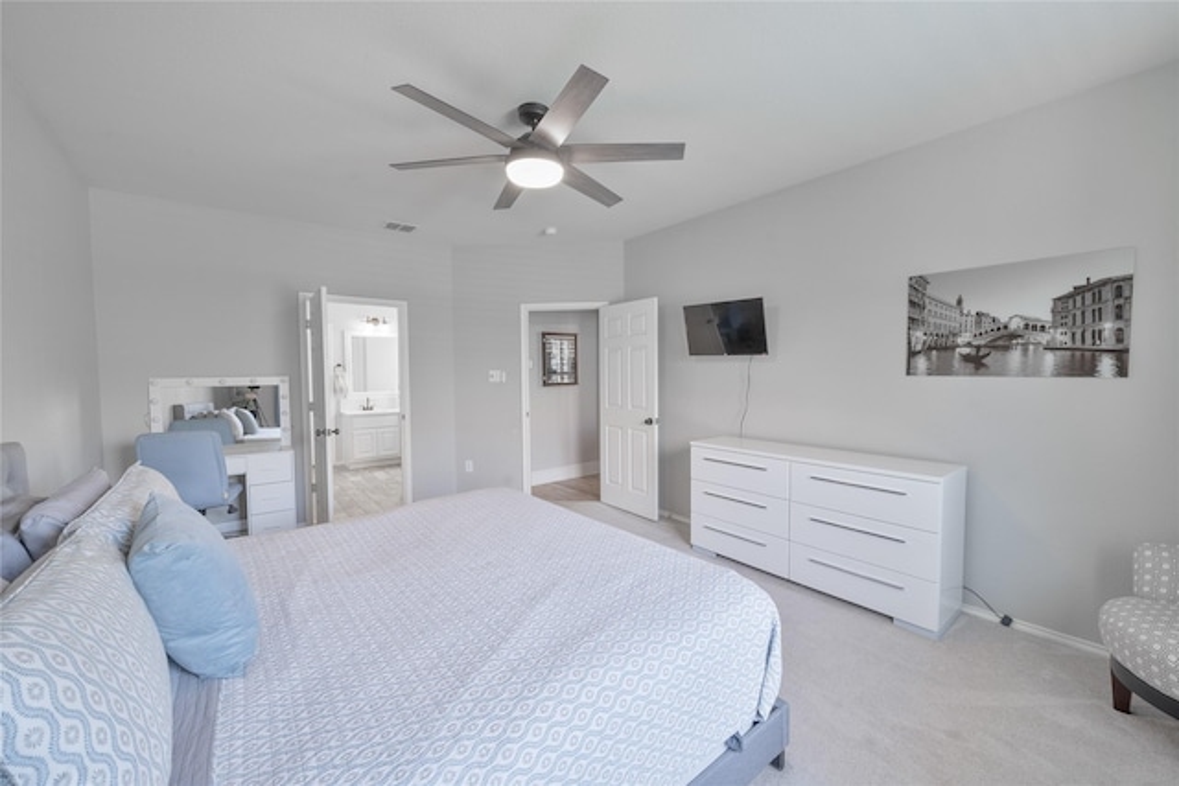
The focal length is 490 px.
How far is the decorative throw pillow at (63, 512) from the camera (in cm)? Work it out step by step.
Edges: (23, 544), (106, 472)
Real size ≈ 30.0 cm
Size in the image = √((106 - 23)² + (544 - 472)²) = 110 px
Depth = focal length · real size / size in the image = 490 · 30.0 / 110 = 133.6 cm
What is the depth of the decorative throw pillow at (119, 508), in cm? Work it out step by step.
Edges: (60, 545), (145, 466)
Real size ≈ 33.1 cm
Size in the image = √((145 - 60)² + (545 - 466)²) = 116 px
Depth = focal length · real size / size in the image = 490 · 33.1 / 116 = 139.8 cm
